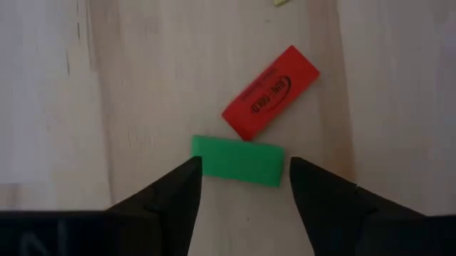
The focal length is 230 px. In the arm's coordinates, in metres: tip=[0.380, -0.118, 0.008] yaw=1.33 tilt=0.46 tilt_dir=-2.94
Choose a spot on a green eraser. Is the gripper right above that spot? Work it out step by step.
Green eraser: pixel (239, 160)
Where the gripper would land: (253, 168)
Error right in the image ≈ -0.006 m
Error up in the image ≈ 0.004 m
Image right, in the arm's axes = (cos(yaw), sin(yaw)) = (cos(1.33), sin(1.33)) = (0.238, 0.971)
Image up, in the arm's axes = (-sin(yaw), cos(yaw)) = (-0.971, 0.238)
Move = error right × image right + error up × image up = -0.006 × (0.238, 0.971) + 0.004 × (-0.971, 0.238) = (-0.005, -0.005) m
New position = tip + move = (0.380, -0.118) + (-0.005, -0.005) = (0.375, -0.123) m
Length of the move = √((-0.005)² + (-0.005)²) = 0.007 m
Lined up (within 0.02 m)? 0.007 < 0.02, so yes
